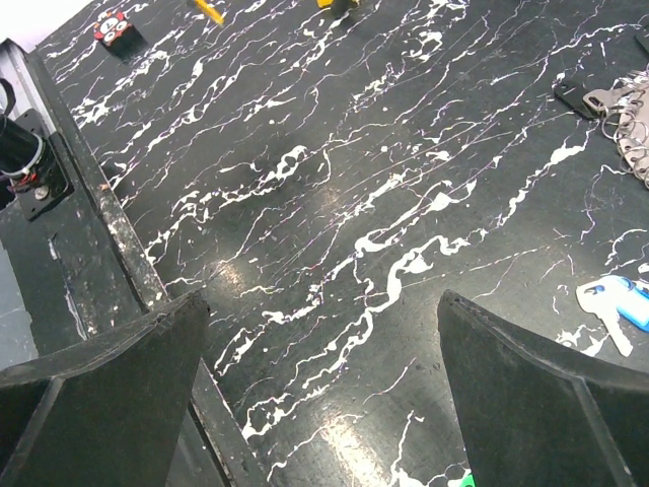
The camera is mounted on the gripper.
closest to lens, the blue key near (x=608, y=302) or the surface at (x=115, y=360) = The surface at (x=115, y=360).
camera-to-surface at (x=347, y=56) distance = 448 millimetres.
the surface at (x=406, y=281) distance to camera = 332 millimetres.
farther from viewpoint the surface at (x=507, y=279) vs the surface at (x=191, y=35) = The surface at (x=191, y=35).
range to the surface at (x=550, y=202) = 323 millimetres.
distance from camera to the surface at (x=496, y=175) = 345 millimetres.
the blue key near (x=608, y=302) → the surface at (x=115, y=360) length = 317 millimetres.
